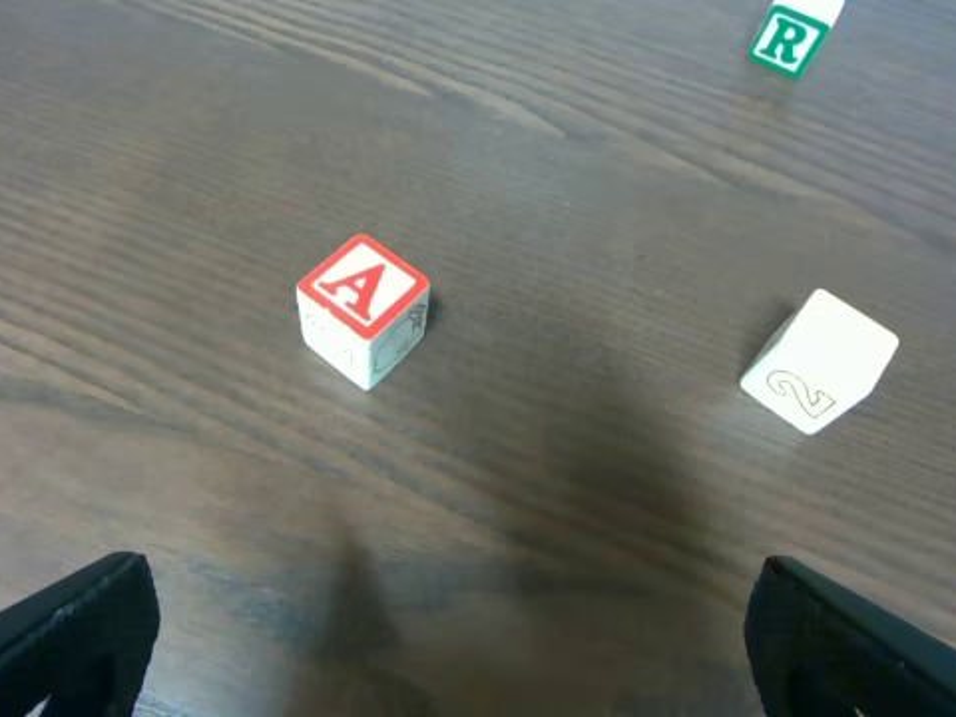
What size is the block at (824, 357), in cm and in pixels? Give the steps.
Real size ≈ 4.1 cm
Edge pixels: (784, 416), (857, 311)
Size in the image = √((857 - 784)² + (416 - 311)²) = 128 px
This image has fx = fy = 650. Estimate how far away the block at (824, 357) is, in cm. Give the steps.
Depth = focal length · real size / size in the image = 650 · 4.1 / 128 = 20.8 cm
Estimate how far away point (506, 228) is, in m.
0.255
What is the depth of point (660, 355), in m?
0.231
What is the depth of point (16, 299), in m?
0.216
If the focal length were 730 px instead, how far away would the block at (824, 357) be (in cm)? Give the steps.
Depth = focal length · real size / size in the image = 730 · 4.1 / 128 = 23.4 cm
